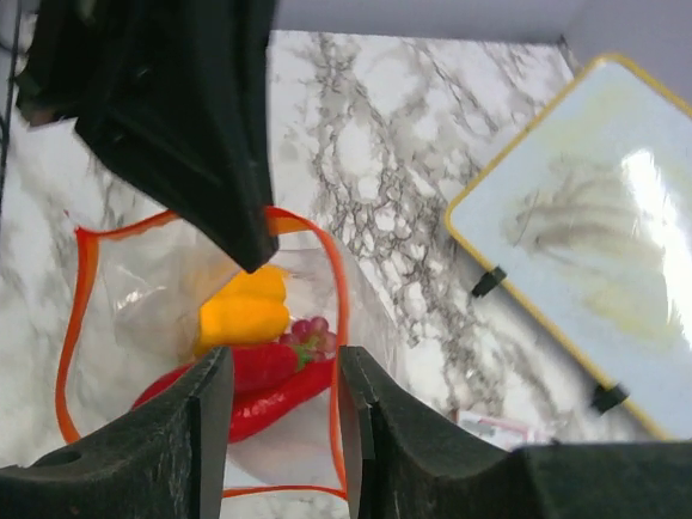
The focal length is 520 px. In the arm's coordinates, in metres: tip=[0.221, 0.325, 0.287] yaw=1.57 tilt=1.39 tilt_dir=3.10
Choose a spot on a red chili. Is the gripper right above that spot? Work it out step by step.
Red chili: at (263, 407)
Spot straight below the gripper: (213, 491)
Offset right in the image ≈ 0.024 m
Offset up in the image ≈ 0.045 m
Image right, in the arm's axes = (cos(yaw), sin(yaw)) = (cos(1.57), sin(1.57)) = (0.001, 1.000)
Image up, in the arm's axes = (-sin(yaw), cos(yaw)) = (-1.000, 0.001)
Move = offset right × image right + offset up × image up = 0.024 × (0.001, 1.000) + 0.045 × (-1.000, 0.001) = (-0.045, 0.024) m
Goal = tip + move = (0.221, 0.325) + (-0.045, 0.024) = (0.176, 0.349) m
Distance to move = √((-0.045)² + 0.024²) = 0.051 m
Lined up (within 0.02 m)? 0.051 ≥ 0.02, so no
